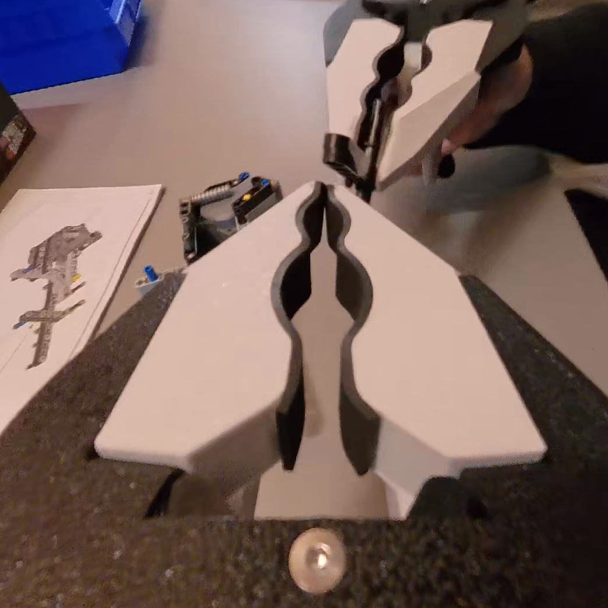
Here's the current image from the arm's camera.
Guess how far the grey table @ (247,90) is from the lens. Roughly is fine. about 42 cm
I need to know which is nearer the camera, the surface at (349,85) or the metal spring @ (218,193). the surface at (349,85)
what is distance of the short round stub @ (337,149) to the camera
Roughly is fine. about 14 cm
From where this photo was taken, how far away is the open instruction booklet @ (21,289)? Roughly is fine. about 32 cm
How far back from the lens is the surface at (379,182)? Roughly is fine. about 16 cm
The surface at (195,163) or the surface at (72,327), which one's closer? the surface at (72,327)
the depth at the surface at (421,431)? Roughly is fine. about 7 cm
